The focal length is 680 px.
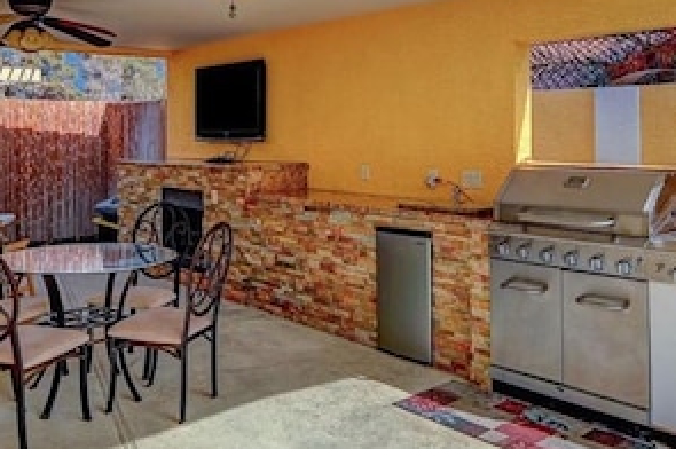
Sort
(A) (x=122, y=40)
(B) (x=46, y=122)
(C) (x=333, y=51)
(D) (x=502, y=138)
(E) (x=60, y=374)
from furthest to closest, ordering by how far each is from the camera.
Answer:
(B) (x=46, y=122), (A) (x=122, y=40), (C) (x=333, y=51), (D) (x=502, y=138), (E) (x=60, y=374)

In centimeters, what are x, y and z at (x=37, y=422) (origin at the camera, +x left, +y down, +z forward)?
(153, 98, 358)

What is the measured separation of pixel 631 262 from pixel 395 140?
2409 millimetres

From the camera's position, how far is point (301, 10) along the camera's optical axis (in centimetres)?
533

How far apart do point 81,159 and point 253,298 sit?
4882 millimetres

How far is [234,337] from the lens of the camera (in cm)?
499

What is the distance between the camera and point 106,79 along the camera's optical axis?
18.6 meters

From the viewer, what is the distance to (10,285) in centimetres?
324

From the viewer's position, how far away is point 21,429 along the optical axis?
320 centimetres

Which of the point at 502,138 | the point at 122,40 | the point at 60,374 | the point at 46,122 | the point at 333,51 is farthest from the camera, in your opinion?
the point at 46,122

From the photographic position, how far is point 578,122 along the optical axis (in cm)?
740

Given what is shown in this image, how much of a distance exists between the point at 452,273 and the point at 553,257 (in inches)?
28.6

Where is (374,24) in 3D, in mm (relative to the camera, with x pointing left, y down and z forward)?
(-301, -1670, 5413)

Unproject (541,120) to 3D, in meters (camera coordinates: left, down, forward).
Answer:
(-2.38, -1.25, 7.84)

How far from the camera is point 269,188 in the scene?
6006 millimetres

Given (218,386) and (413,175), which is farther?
(413,175)

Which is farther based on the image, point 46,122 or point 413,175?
point 46,122

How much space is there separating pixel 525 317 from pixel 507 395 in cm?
49

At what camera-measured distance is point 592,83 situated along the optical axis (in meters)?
7.35

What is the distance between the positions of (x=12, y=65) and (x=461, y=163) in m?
7.86

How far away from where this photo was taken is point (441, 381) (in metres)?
4.20

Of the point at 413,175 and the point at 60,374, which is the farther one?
the point at 413,175

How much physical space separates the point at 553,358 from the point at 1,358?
9.13 ft
